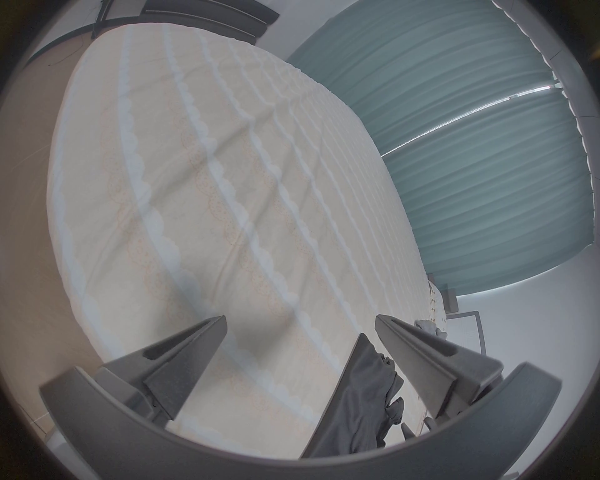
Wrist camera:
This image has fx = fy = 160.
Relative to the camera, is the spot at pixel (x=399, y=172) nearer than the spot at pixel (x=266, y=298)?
No.
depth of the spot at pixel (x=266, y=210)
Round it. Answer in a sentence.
From where the picture was taken, the spot at pixel (x=266, y=210) is about 7in away.
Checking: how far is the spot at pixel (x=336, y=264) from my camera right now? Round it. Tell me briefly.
The spot at pixel (x=336, y=264) is at a depth of 10in.
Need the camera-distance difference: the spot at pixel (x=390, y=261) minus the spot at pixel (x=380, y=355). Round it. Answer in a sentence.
How much farther the spot at pixel (x=390, y=261) is than the spot at pixel (x=380, y=355) from the camera: 8in.
